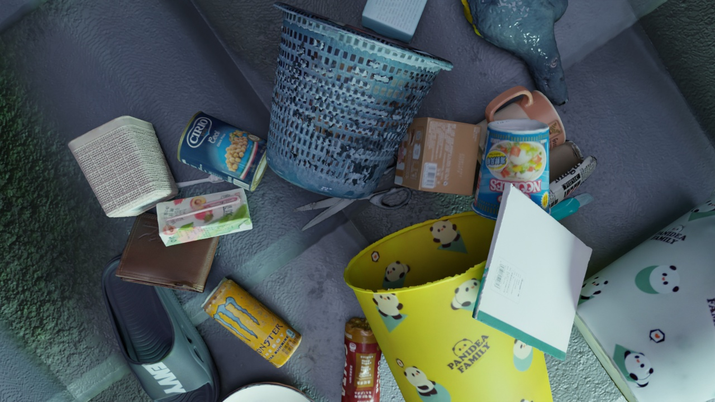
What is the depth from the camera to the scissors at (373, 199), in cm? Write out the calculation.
Edge pixels: (306, 223), (410, 199)
Actual size parallel to the image plane ~ 15.7 cm
Size in the image = sqrt((410 - 306)**2 + (223 - 199)**2) = 107 px
Focal length ~ 510 px
Depth = focal length * actual size / size in the image = 510 * 15.7 / 107 = 74.8 cm
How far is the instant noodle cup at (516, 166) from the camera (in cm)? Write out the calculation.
Edge pixels: (495, 120), (495, 219)
Actual size parallel to the image plane ~ 12.1 cm
Size in the image = 219 - 120 = 99 px
Depth = focal length * actual size / size in the image = 510 * 12.1 / 99 = 62.3 cm
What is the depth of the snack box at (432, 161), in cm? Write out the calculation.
Edge pixels: (398, 150), (476, 160)
Actual size parallel to the image plane ~ 10.7 cm
Size in the image = sqrt((476 - 398)**2 + (160 - 150)**2) = 79 px
Depth = focal length * actual size / size in the image = 510 * 10.7 / 79 = 69.1 cm
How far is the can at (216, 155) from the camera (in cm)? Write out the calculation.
Edge pixels: (182, 133), (265, 169)
Actual size parallel to the image plane ~ 12.5 cm
Size in the image = sqrt((265 - 182)**2 + (169 - 133)**2) = 90 px
Depth = focal length * actual size / size in the image = 510 * 12.5 / 90 = 70.8 cm
